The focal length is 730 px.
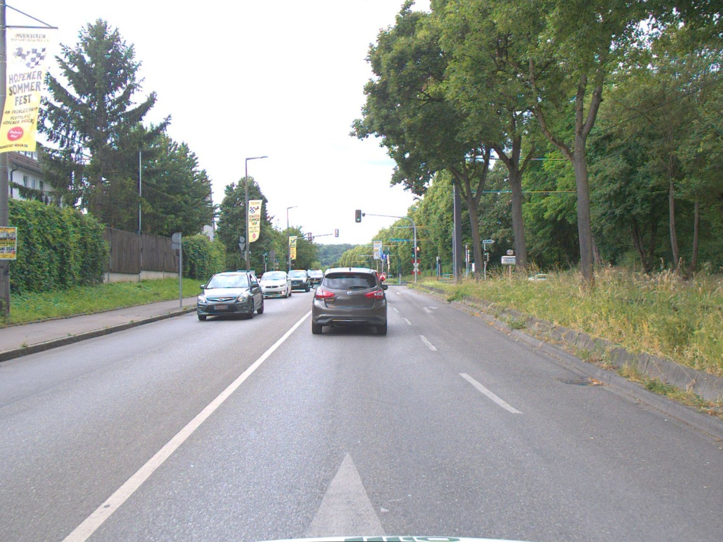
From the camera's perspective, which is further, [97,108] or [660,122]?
[97,108]

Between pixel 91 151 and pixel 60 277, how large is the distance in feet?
48.9

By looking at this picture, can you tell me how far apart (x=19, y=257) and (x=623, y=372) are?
66.0 feet

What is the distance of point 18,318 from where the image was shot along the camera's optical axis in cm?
2010

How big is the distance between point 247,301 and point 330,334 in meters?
7.77

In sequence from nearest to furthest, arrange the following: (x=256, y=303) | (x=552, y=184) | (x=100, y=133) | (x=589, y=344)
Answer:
(x=589, y=344) < (x=256, y=303) < (x=100, y=133) < (x=552, y=184)

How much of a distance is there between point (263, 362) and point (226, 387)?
2.48 m

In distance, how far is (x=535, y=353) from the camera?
13.5 meters

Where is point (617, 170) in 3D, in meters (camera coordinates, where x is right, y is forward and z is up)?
(14.55, 41.48, 5.47)

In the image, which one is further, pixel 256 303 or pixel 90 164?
pixel 90 164

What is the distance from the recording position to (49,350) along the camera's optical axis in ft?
51.5

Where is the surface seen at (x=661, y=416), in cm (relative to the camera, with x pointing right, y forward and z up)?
(321, 780, -148)

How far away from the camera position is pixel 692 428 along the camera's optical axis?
23.6ft

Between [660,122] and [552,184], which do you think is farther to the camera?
[552,184]

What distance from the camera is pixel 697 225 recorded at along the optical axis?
3939 cm

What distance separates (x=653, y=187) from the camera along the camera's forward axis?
41.8 metres

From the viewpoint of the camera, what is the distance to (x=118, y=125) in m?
42.7

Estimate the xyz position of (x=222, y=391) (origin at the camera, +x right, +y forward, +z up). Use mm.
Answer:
(-1724, 9056, -1427)

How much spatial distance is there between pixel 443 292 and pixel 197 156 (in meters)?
26.9

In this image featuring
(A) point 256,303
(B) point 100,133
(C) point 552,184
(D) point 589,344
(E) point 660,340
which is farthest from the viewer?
(C) point 552,184

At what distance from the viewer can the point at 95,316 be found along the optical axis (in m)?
24.7

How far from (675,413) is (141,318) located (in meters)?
18.9

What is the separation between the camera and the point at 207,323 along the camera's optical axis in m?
22.5
